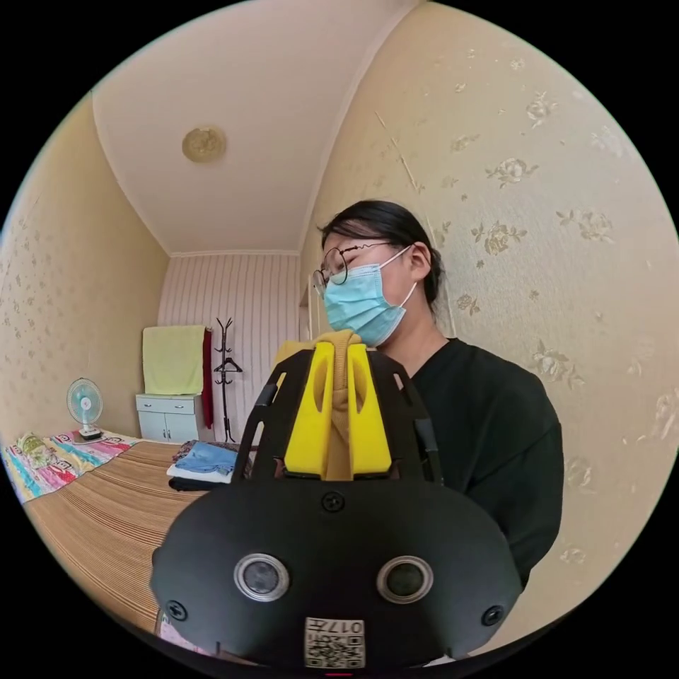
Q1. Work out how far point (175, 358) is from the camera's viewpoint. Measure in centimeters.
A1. The depth is 207.9 centimeters.

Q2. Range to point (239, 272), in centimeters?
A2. It's about 286.3 centimeters away.

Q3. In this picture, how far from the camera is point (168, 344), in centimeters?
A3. Around 206.8 centimeters.

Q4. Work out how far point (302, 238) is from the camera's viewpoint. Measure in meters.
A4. About 2.889 meters.

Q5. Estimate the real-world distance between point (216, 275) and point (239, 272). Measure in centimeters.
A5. approx 38.4 centimeters

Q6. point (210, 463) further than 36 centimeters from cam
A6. yes

